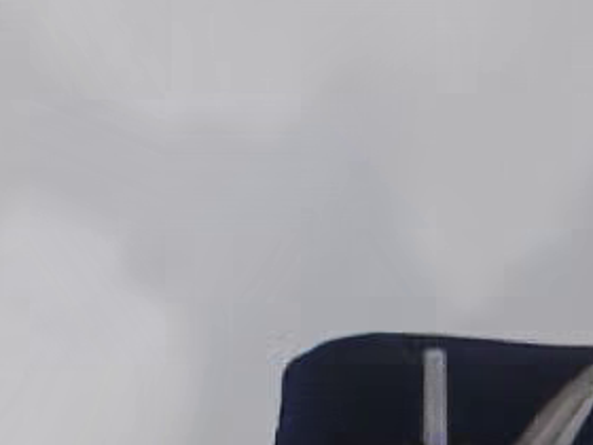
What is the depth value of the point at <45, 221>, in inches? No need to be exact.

24 inches from the camera.

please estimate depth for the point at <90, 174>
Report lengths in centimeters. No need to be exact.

Approximately 60 centimeters.

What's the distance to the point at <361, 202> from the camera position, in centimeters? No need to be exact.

I'd estimate 49 centimeters.

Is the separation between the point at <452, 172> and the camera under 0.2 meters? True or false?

false

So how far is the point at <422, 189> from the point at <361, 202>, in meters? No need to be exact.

Roughly 0.03 meters.

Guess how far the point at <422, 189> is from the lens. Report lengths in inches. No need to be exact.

19 inches or so.

